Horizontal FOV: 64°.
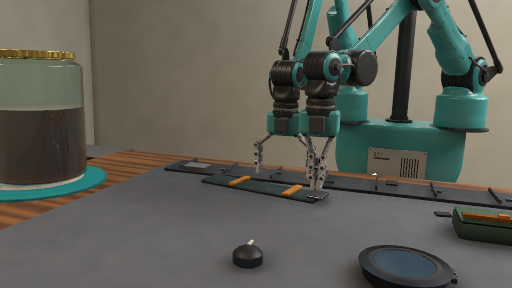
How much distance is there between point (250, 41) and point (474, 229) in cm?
245.9

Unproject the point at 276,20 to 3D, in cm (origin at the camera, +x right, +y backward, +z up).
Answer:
(14.6, -289.8, 87.8)

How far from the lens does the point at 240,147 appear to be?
314.1 cm

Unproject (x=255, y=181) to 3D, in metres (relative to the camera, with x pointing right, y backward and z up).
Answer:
(-0.001, -1.069, -0.098)

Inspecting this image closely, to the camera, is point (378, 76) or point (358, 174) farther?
point (378, 76)

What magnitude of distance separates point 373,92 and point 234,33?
109.1cm

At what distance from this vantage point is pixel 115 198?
0.931m

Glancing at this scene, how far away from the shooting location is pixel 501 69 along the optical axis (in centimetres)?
123.7

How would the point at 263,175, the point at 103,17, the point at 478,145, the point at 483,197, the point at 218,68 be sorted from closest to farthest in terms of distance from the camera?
the point at 483,197
the point at 263,175
the point at 478,145
the point at 218,68
the point at 103,17

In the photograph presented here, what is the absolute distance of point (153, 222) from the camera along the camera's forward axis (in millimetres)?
793

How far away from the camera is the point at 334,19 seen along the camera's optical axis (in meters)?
1.213

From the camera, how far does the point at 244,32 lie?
2.985 meters

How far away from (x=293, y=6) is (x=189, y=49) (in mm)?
2146

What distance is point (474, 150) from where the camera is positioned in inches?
103.85

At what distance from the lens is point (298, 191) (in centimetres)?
99.1

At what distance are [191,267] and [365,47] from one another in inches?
25.65

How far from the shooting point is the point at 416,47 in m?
2.646

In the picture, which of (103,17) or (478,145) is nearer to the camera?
(478,145)

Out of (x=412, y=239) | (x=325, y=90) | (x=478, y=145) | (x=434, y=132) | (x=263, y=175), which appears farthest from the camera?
(x=478, y=145)

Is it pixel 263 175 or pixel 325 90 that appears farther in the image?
pixel 263 175

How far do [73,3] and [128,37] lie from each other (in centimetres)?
47.9

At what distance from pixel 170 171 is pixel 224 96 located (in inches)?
77.83

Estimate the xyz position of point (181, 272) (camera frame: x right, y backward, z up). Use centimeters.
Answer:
(-11.0, -60.2, -19.0)
